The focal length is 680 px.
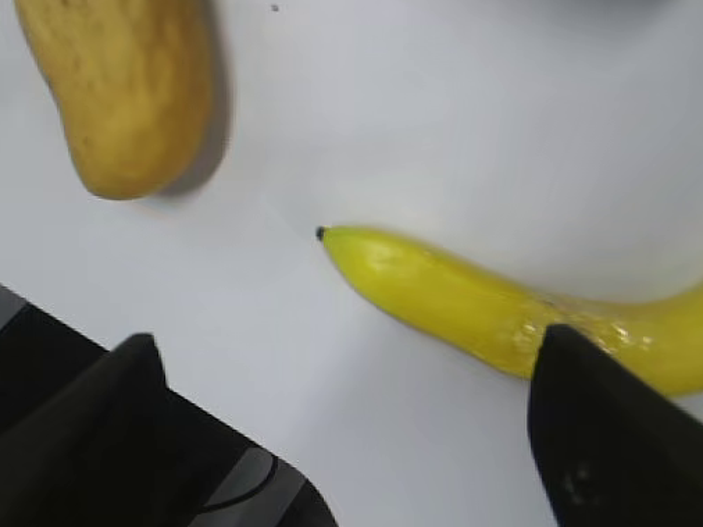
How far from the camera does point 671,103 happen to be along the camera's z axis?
9.98 inches

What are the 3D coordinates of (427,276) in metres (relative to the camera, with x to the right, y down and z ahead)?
(0.028, 0.005, 0.255)

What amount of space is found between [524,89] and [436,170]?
0.045 metres

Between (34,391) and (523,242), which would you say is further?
(34,391)

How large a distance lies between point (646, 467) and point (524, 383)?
0.695 feet

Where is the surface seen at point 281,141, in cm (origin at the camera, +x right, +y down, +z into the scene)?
(-2.9, -5.0, 27.9)

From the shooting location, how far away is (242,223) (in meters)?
0.289

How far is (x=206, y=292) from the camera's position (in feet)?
0.983

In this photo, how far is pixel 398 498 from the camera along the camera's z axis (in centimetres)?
31.0

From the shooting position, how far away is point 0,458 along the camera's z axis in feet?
0.269

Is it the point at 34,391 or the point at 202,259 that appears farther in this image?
the point at 34,391

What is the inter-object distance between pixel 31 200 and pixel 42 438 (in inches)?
9.57

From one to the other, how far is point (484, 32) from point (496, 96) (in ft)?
0.080

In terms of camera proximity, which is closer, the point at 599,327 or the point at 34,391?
the point at 599,327

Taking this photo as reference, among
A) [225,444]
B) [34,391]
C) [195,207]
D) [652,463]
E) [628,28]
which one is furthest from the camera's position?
[225,444]

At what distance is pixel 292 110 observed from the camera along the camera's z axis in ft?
0.902

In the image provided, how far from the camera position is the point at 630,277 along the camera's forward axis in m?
0.271

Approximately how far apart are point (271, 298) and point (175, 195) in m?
0.060

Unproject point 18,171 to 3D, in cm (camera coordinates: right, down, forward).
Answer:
(-14.4, -4.0, 29.8)

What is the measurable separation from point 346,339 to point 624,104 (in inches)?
5.73

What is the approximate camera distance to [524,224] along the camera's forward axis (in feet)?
0.892

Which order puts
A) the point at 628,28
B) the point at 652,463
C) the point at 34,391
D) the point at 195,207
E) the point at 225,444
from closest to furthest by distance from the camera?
the point at 652,463, the point at 628,28, the point at 195,207, the point at 34,391, the point at 225,444

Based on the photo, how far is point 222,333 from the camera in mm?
303
